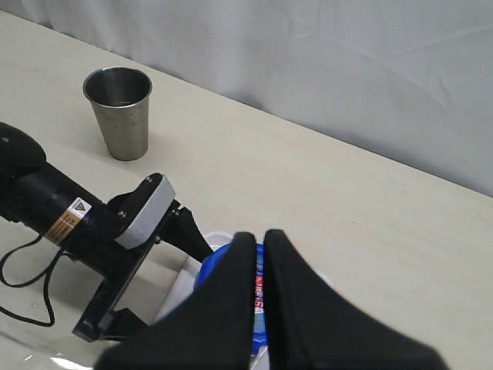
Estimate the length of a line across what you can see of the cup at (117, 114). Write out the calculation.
Physical size ~ 14.0 cm
Opposite edges: (117, 66), (117, 159)
Size in pixels = 159 - 66 = 93 px
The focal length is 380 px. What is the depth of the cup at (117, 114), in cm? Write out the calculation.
Depth = focal length * physical size / size in pixels = 380 * 14.0 / 93 = 57.2 cm
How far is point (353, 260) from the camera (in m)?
0.555
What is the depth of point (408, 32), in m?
0.568
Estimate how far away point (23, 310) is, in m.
0.446
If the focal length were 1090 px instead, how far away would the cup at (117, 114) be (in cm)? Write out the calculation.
Depth = focal length * physical size / size in pixels = 1090 * 14.0 / 93 = 164.1 cm
